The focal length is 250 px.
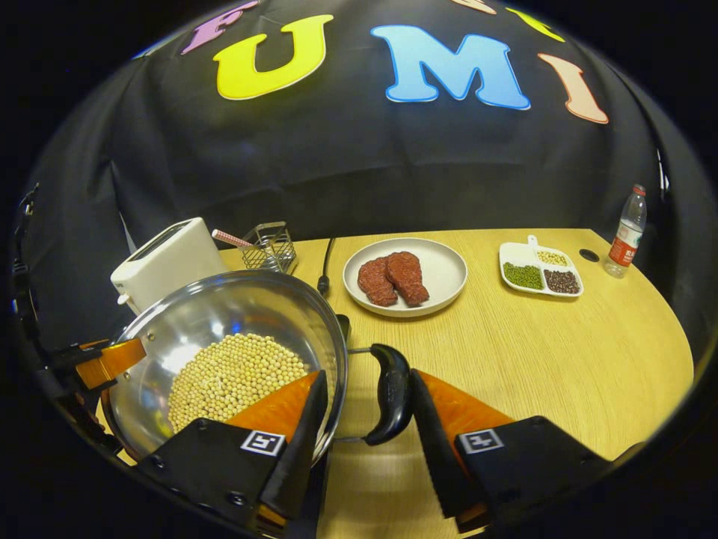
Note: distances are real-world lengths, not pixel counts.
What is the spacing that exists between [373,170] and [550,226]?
52.1 centimetres

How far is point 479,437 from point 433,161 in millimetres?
564

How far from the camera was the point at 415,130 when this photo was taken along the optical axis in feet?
1.455

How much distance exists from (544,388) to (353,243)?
479 mm

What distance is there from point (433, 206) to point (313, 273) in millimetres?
337

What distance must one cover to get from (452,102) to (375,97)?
0.175m

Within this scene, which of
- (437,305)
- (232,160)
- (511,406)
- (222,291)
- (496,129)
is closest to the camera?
(511,406)

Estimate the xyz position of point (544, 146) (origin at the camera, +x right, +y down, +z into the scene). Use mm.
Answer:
(464, -360, 393)

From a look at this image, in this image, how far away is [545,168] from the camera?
428 mm

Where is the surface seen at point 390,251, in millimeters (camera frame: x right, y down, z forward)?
(60, -40, 459)

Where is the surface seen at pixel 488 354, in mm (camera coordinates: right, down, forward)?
(161, 120, 252)

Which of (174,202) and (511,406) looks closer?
(511,406)

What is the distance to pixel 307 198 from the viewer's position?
0.564m

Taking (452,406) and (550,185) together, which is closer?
(452,406)

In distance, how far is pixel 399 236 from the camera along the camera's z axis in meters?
0.554

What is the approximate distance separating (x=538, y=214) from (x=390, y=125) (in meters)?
0.461

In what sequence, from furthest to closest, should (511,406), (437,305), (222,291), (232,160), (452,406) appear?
(232,160), (437,305), (222,291), (511,406), (452,406)

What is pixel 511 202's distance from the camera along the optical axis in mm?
503

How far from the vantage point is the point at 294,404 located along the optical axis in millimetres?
97

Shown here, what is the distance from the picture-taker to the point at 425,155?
0.475 m

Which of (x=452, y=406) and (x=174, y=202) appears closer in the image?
(x=452, y=406)

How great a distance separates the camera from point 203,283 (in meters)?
0.249

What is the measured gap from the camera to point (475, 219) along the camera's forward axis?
0.545m
